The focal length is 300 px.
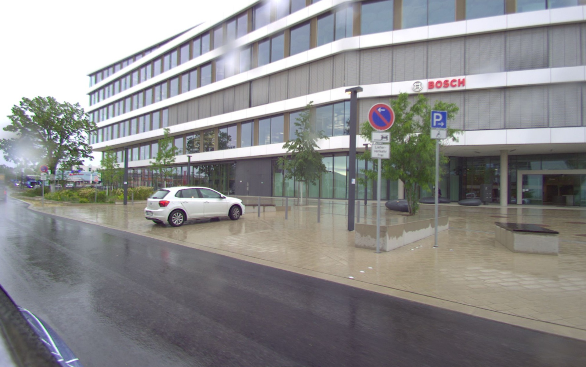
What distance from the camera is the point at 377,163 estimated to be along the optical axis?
1610 cm

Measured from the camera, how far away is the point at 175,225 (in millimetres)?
10988

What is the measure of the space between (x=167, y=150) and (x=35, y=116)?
91.7ft

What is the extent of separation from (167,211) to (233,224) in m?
2.42

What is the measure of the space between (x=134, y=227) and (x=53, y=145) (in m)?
40.9

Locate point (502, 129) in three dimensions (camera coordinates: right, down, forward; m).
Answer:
(16.07, -3.86, 22.89)

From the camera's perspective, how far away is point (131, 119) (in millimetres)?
54212

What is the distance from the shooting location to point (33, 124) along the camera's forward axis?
3947 centimetres

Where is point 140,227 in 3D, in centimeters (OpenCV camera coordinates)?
(-546, 161, 1123)

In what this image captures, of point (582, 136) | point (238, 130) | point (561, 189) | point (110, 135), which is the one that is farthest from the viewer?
point (110, 135)

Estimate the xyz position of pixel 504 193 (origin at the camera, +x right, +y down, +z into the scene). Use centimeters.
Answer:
(1786, 87, 2517)

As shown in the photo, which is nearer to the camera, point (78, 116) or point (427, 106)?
point (427, 106)

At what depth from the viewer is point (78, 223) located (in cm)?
1293

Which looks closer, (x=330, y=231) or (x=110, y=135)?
(x=330, y=231)

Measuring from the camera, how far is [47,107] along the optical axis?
41902mm

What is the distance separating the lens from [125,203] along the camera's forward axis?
962 inches

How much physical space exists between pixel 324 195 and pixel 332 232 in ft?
105

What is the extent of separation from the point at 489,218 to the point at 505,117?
10774mm

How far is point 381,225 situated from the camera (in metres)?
11.4

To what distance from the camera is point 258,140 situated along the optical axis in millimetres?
34594

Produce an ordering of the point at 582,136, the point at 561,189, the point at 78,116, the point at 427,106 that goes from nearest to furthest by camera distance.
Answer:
the point at 427,106 < the point at 582,136 < the point at 561,189 < the point at 78,116

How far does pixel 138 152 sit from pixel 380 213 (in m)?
51.6

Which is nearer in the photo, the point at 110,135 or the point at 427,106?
the point at 427,106
